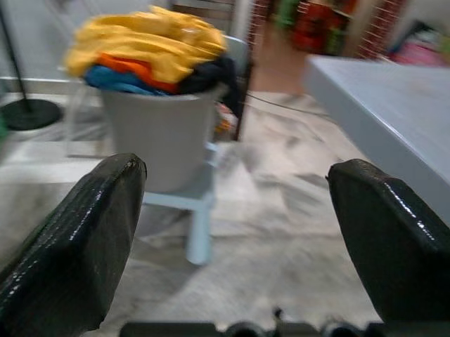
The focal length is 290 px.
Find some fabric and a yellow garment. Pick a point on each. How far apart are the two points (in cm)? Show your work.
Fabric: at (139, 68), depth ≈ 58.8 cm
Yellow garment: at (174, 41), depth ≈ 63.9 cm
Offset across the image ≈ 9.9 cm
Depth offset = 63.9 − 58.8 = 5.1 cm
Straight-line distance = √(offset across the image² + depth offset²) = √(9.9² + 5.1²) = 11.1 cm
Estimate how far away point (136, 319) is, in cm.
82.4
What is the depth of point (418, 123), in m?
0.316
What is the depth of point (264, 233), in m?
1.113
